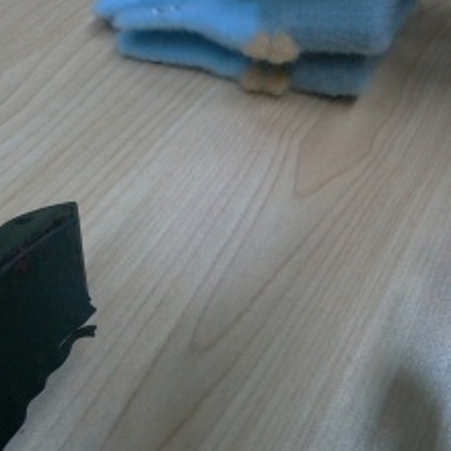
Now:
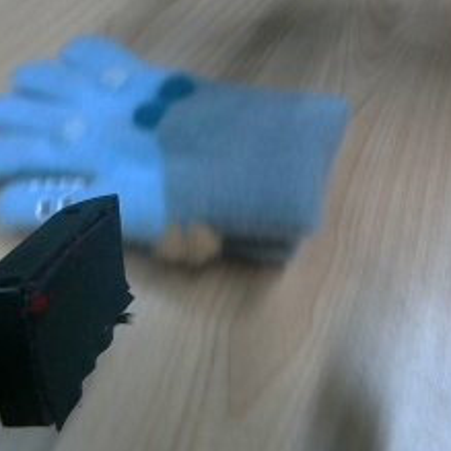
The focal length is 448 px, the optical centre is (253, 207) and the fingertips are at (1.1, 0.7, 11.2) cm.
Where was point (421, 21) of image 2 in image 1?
out of view
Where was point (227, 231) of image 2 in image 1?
[307, 44]
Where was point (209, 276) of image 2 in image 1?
[287, 104]
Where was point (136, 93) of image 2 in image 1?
out of view
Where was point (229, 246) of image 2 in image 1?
[307, 64]
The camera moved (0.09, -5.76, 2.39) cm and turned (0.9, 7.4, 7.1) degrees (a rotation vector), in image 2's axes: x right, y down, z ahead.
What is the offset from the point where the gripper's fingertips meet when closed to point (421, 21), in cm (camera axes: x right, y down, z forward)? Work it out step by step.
In image 1: out of view, so can't triangulate
Depth ≈ 24.5 cm
Right of the camera ≈ 9.3 cm
Down from the camera ≈ -10.3 cm
Offset = (right, down, depth) - fingertips = (9.3, -10.3, 24.5) - (1.1, 0.7, 11.2) = (8.2, -11.0, 13.3) cm
Is that point where the fingertips would close? no
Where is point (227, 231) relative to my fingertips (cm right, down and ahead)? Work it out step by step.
In image 1: (307, 44)
Lens distortion: small
Corrected for the turn = (307, 44) rotated by (-0.9, -7.4, -7.1) degrees = (229, 51)
Disparity in y = 51 - 231 = -180 px
Pixels from centre = 51 - 207 = -156 px
Depth = (focal length · move down - pixels from centre · move ahead) / disparity = (448 · (-5.76) - (-156) · 2.39) / (-180) = (-2580.48 - (-372.84)) / (-180) = -2207.64 / (-180) = 12.3 cm
Right of the camera = (x - centre x) · depth / focal length = (227 - 253) · 12.3 / 448 = -0.7 cm
Down from the camera = (y - centre y) · depth / focal length = (231 - 207) · 12.3 / 448 = 0.7 cm
Offset = (right, down, depth) - fingertips = (-0.7, 0.7, 12.3) - (1.1, 0.7, 11.2) = (-1.8, 0.0, 1.1) cm
Is that point where the fingertips would close? maybe
